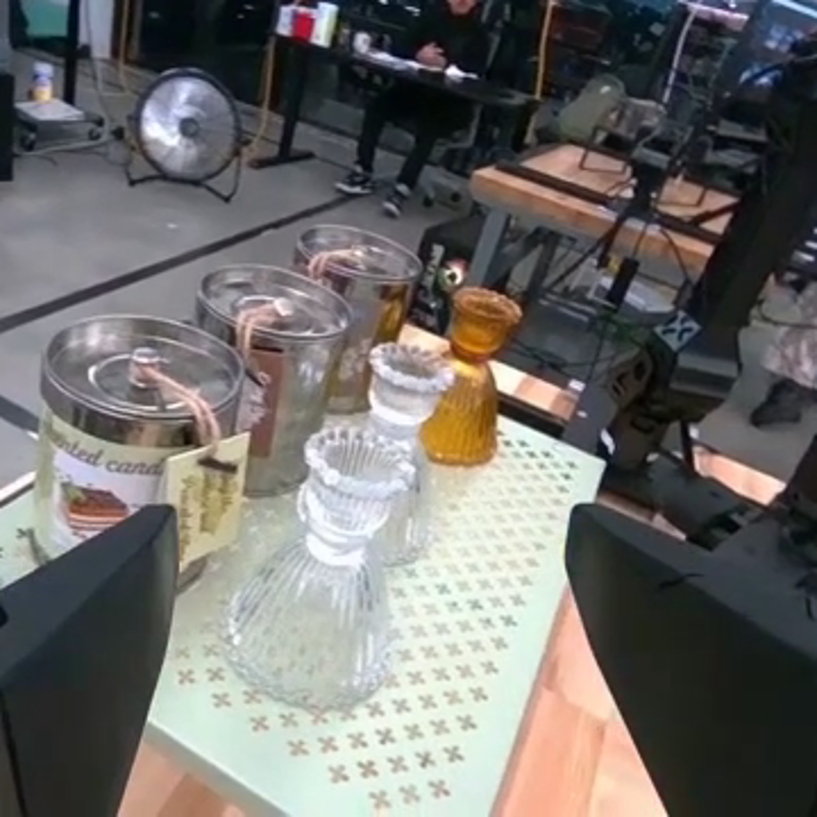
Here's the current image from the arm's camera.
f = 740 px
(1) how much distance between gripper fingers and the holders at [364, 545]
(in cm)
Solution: About 15.0 cm.
